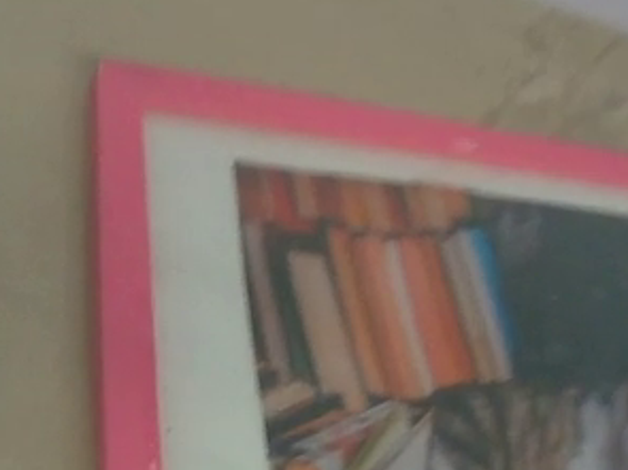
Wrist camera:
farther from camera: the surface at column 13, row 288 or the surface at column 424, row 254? surface at column 424, row 254
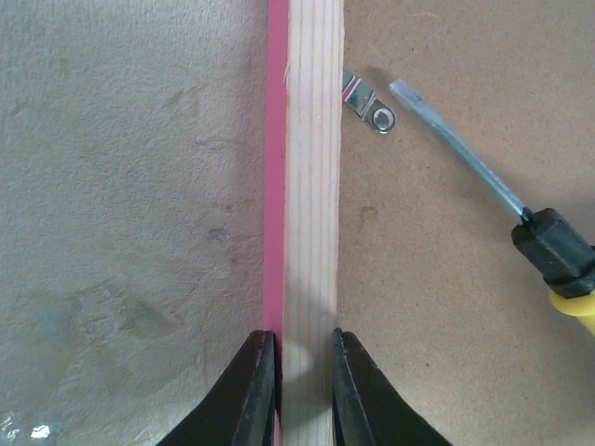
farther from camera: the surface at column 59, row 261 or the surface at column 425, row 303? surface at column 425, row 303
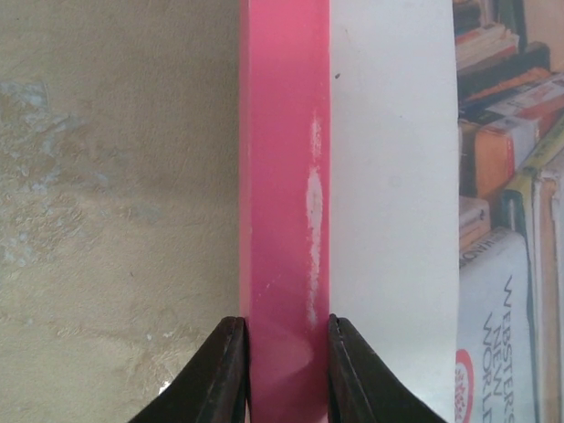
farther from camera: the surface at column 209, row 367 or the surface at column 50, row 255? surface at column 50, row 255
